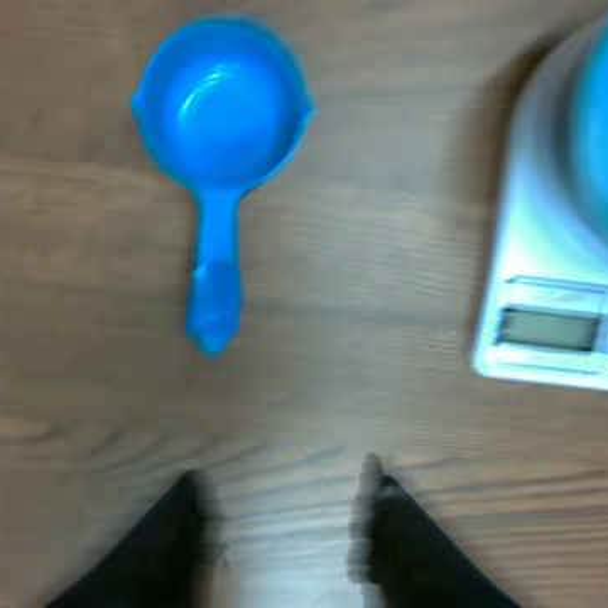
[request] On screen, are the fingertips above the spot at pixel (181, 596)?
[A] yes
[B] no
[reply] A
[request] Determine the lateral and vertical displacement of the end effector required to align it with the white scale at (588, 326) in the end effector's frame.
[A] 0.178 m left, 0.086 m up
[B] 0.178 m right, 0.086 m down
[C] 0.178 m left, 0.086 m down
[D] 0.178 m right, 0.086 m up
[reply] B
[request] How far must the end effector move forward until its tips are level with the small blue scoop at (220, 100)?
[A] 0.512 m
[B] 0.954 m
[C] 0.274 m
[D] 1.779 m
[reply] C
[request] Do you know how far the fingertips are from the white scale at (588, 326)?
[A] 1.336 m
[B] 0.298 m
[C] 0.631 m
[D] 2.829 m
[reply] B
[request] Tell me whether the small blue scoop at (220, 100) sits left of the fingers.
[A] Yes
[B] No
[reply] A
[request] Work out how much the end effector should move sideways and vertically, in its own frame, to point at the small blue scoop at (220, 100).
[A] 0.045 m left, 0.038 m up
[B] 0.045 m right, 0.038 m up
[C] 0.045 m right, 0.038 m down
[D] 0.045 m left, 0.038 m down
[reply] A
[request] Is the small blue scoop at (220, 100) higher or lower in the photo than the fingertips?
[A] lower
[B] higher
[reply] B
